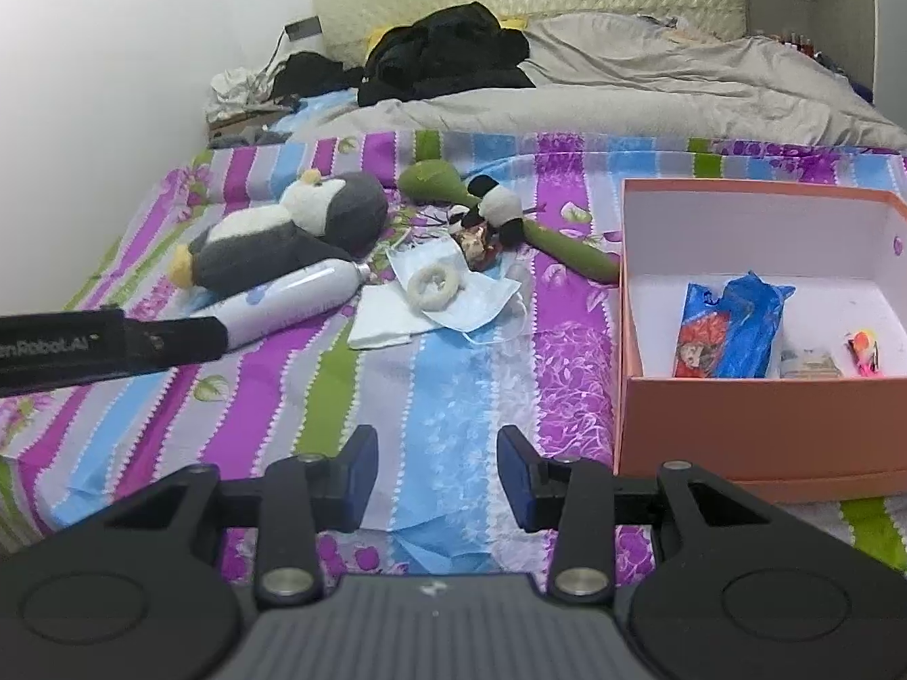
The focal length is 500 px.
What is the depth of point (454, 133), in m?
0.849
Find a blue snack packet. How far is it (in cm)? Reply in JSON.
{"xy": [733, 332], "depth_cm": 38.4}
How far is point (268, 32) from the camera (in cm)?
201.7
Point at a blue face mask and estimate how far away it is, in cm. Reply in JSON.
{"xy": [483, 298], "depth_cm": 55.5}
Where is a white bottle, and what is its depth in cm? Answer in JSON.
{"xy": [287, 305], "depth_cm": 58.7}
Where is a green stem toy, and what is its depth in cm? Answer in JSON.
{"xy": [570, 253], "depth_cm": 57.6}
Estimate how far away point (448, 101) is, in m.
1.001
